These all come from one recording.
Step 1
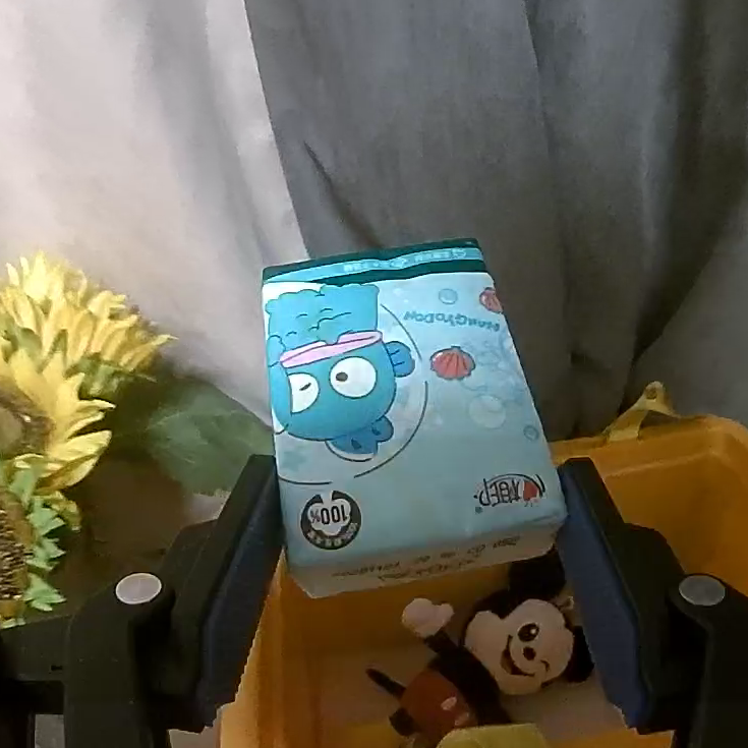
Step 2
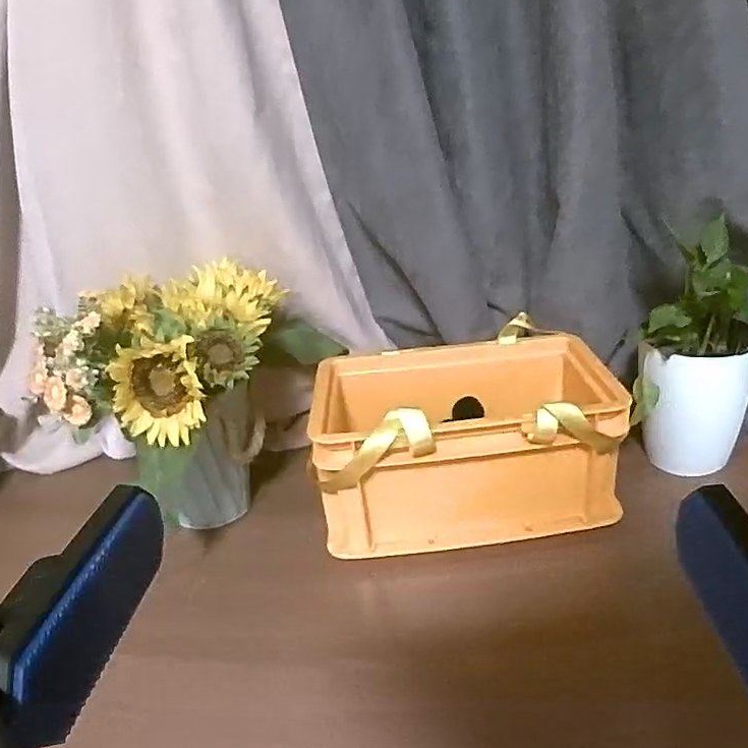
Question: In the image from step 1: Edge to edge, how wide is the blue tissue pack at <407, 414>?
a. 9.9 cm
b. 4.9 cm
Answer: b

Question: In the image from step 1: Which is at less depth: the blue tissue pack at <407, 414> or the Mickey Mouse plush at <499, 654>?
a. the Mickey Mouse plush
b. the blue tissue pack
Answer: b

